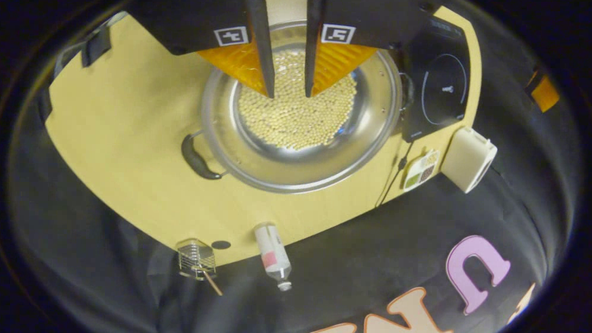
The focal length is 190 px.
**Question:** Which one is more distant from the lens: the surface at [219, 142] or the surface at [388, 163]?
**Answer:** Comparing the surface at [388, 163] and the surface at [219, 142], the more distant object is the surface at [388, 163].

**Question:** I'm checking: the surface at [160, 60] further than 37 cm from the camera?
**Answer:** No

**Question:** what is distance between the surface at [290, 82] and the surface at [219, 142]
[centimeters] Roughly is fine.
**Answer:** Measured point to point, the surface at [290, 82] and the surface at [219, 142] are 14 cm apart.

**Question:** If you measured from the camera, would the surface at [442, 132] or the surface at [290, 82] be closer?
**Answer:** Looking at the surface at [442, 132] and the surface at [290, 82], the camera sits closer to the surface at [290, 82].

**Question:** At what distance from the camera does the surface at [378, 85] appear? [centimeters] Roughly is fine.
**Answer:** The surface at [378, 85] sits 25 cm from the camera.

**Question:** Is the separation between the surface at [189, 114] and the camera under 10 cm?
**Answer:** No

